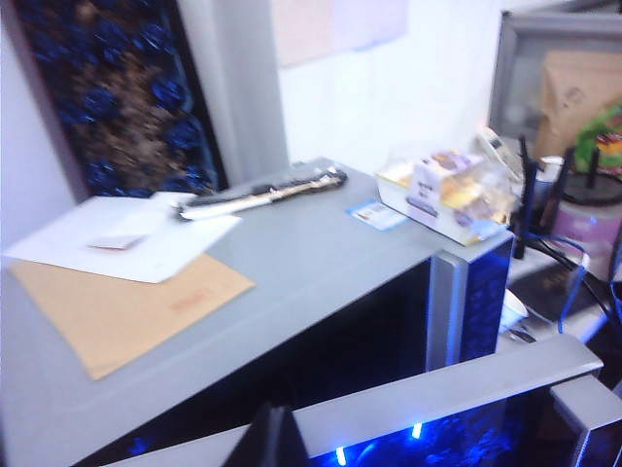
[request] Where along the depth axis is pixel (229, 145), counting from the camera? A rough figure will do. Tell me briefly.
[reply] Somewhere near 890 millimetres.
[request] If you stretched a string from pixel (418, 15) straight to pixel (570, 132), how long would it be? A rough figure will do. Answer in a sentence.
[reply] It comes to 452 millimetres.
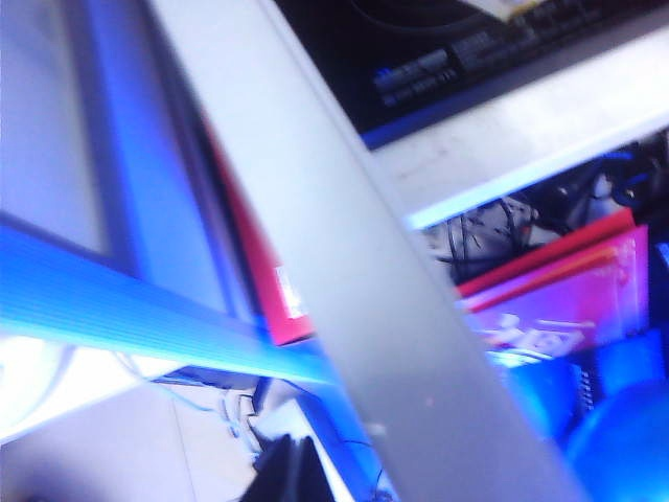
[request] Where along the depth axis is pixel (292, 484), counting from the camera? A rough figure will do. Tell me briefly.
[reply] Somewhere near 78 millimetres.
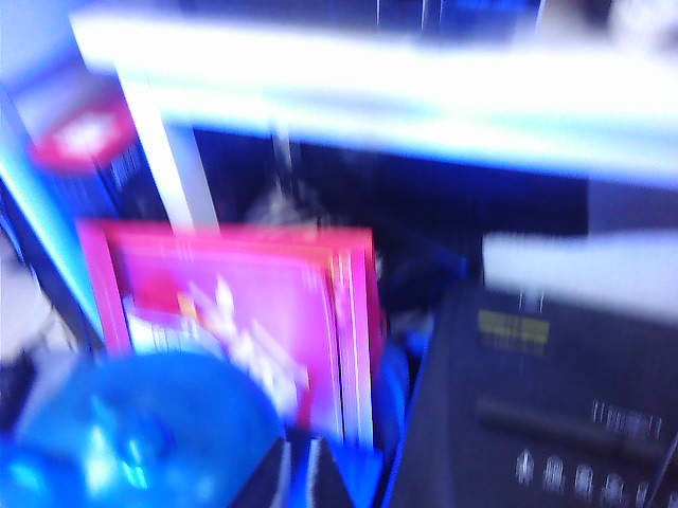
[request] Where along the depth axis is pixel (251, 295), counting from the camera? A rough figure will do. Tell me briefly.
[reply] Somewhere near 519 millimetres.
